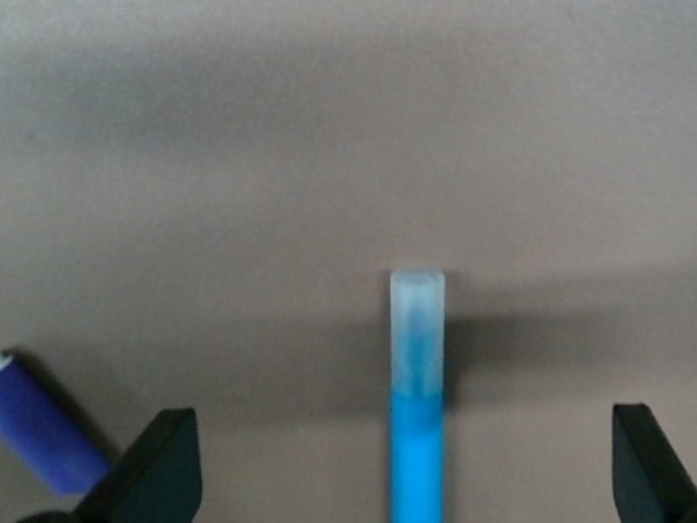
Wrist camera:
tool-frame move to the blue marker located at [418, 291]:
right by 0.002 metres, up by 0.021 metres, forward by 0.031 metres
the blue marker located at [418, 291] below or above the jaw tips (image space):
above
